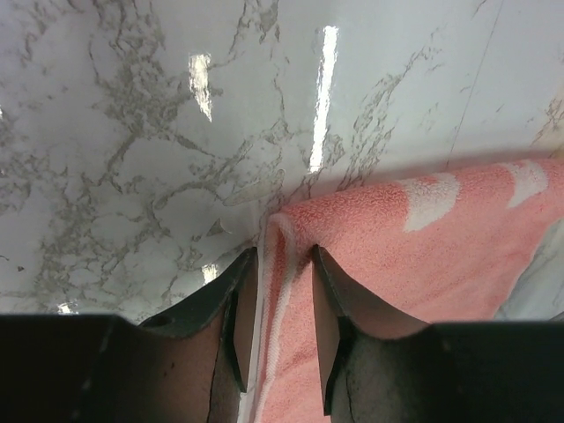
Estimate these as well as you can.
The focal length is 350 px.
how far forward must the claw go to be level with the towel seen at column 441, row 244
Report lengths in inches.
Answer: Around 1.3 inches.
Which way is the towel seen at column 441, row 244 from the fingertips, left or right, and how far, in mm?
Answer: Right 92 millimetres.
